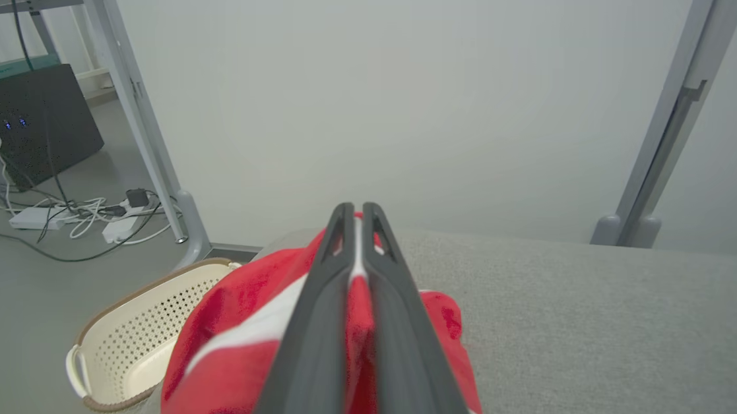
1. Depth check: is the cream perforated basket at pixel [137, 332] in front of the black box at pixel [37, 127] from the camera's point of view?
Yep
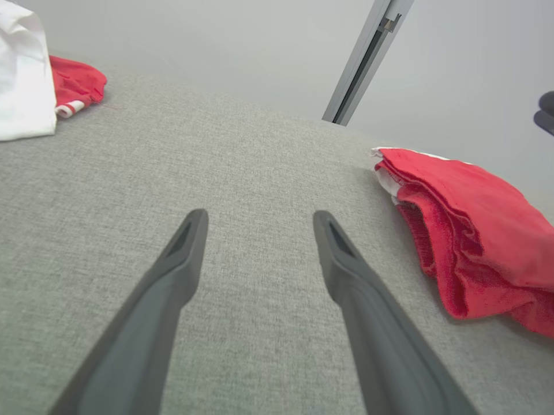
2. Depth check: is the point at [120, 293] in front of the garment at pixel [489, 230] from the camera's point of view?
Yep
